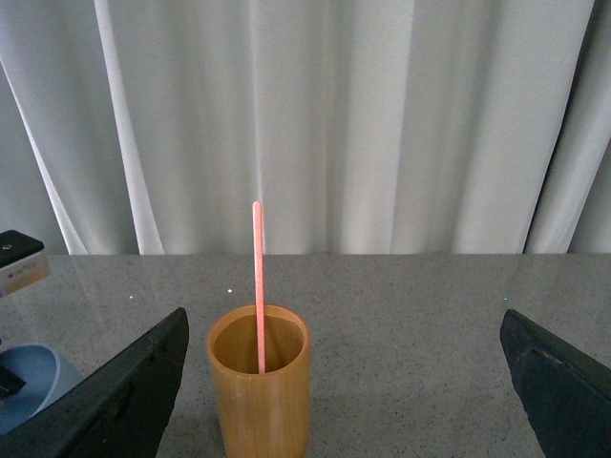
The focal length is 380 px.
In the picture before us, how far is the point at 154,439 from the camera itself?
3.25 inches

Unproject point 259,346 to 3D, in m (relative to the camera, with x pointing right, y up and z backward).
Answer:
(-0.040, -0.095, -0.318)

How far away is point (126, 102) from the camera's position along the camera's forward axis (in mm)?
497

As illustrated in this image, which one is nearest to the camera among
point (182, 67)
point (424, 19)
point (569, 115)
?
point (424, 19)

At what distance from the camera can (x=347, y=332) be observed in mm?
480

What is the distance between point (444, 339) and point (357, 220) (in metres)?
0.228

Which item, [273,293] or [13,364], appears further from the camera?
[273,293]

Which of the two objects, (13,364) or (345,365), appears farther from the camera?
(345,365)

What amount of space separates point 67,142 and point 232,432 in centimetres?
46.8

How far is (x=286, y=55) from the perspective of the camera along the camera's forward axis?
0.482 m

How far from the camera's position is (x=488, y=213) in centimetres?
61.0

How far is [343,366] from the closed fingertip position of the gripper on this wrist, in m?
0.358

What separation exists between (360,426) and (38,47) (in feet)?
1.928

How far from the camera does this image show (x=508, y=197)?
594mm

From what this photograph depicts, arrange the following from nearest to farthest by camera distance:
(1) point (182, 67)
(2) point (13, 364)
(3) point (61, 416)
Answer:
(3) point (61, 416) → (2) point (13, 364) → (1) point (182, 67)

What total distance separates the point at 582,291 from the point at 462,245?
181 mm

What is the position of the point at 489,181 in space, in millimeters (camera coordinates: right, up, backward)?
(282, 81, -583)

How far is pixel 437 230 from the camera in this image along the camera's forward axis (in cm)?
64.2

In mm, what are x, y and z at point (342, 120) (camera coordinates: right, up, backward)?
(52, 163, -544)

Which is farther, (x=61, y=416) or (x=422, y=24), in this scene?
(x=422, y=24)

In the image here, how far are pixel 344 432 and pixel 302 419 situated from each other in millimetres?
71

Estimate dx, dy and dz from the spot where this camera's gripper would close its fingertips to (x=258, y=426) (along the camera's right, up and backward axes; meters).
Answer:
(-0.045, -0.125, -0.190)

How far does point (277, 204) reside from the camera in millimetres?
591

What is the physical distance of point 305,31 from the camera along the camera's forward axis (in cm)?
47.4

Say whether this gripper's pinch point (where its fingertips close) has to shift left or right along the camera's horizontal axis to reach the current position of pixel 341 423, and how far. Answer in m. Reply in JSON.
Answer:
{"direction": "right", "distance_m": 0.027}

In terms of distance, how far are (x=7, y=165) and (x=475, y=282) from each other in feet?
2.416

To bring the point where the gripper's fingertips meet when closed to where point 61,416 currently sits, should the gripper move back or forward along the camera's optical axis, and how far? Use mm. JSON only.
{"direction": "back", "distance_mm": 38}
